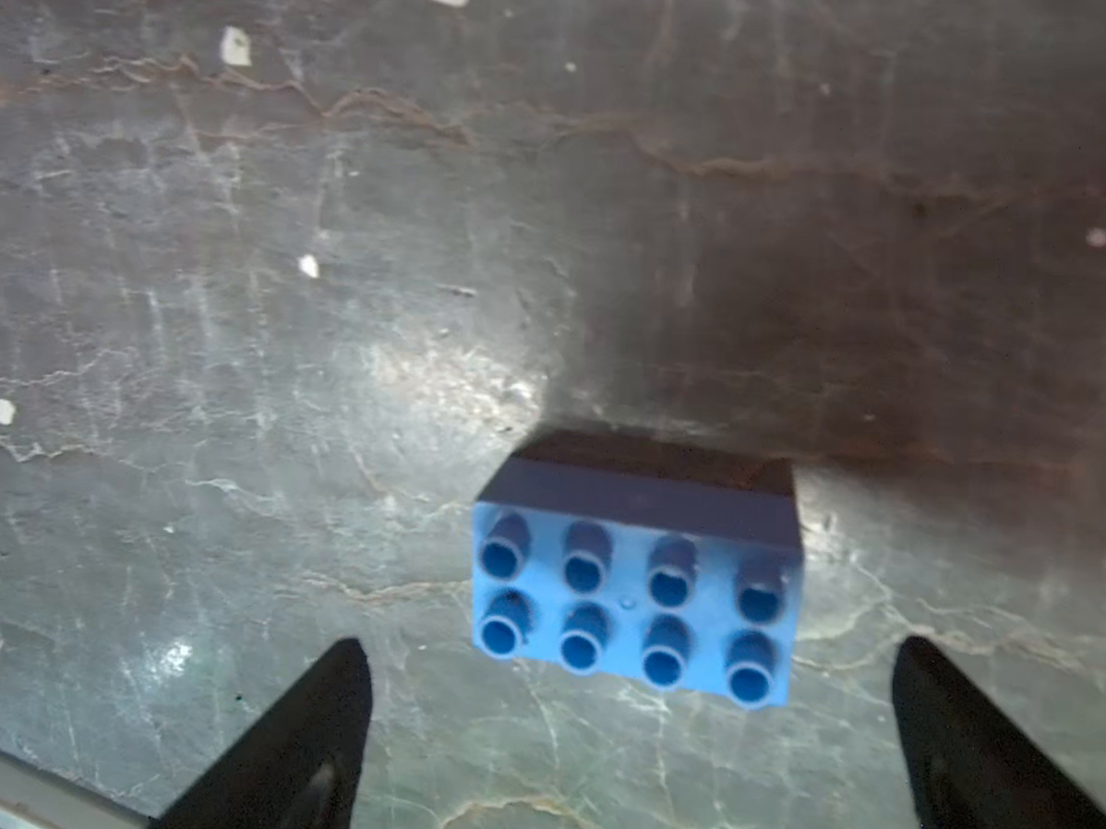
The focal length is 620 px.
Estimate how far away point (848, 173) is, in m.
0.113
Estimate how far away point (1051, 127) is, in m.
0.106
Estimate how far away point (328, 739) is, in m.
0.084
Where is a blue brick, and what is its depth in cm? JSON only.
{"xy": [639, 578], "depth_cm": 11.8}
